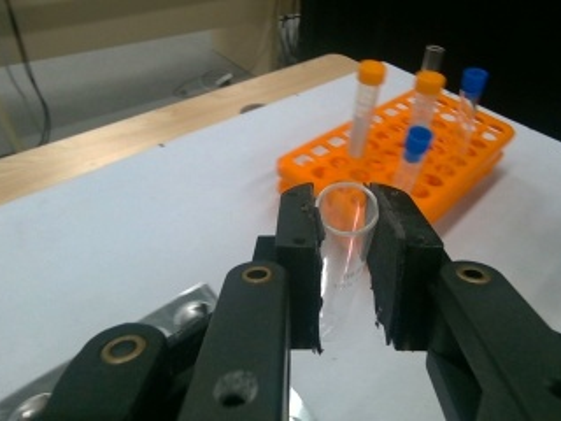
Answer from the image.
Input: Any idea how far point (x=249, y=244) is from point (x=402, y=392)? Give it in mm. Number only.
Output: 158
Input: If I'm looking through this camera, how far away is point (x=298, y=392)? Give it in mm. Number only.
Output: 235
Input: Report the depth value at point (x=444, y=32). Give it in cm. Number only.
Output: 110.1
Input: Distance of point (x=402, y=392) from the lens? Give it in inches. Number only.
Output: 9.3
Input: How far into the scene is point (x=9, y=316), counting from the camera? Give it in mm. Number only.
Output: 264
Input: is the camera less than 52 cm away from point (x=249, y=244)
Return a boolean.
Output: True
